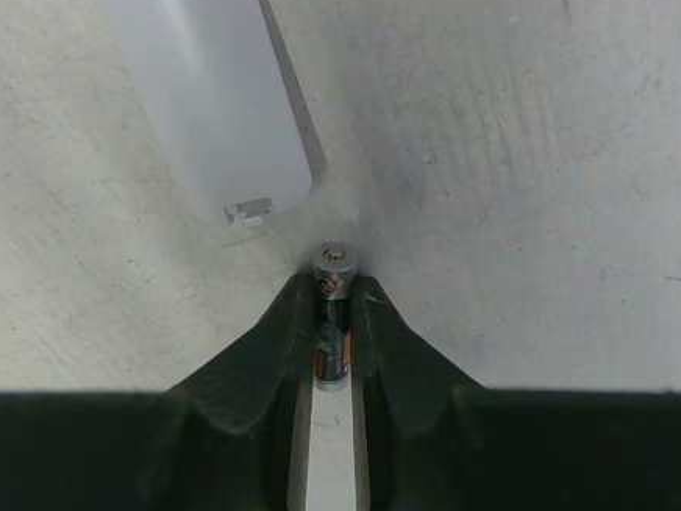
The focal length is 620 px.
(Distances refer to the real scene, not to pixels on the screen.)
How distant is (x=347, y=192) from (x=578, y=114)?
1.95 inches

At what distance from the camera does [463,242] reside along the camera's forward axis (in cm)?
14.1

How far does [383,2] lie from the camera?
10.6 cm

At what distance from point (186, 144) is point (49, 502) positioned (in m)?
0.099

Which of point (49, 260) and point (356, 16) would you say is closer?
point (356, 16)

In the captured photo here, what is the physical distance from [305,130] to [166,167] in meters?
0.031

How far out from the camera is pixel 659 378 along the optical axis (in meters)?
0.172

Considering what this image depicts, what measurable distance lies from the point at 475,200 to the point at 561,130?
2.3 cm

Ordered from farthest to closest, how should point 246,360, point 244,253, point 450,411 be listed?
point 244,253, point 246,360, point 450,411

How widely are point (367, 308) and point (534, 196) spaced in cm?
4.6

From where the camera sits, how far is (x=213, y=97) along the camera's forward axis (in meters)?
0.115

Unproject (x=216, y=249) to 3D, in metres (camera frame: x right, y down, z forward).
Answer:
(-0.029, -0.002, 0.143)

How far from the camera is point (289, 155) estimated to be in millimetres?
121

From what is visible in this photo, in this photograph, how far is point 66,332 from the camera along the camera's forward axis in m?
0.162

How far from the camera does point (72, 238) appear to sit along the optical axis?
141 mm

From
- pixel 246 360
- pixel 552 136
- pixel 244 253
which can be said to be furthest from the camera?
pixel 244 253

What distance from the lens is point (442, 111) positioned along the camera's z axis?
119mm

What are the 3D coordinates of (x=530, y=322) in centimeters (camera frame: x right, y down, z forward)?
(4.8, 1.7, 15.8)

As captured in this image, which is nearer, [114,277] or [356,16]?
[356,16]

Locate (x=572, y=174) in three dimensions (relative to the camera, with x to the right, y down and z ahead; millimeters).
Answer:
(49, -17, 129)

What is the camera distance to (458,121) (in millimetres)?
121

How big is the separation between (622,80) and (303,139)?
6.3cm

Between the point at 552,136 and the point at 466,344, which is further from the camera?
the point at 466,344
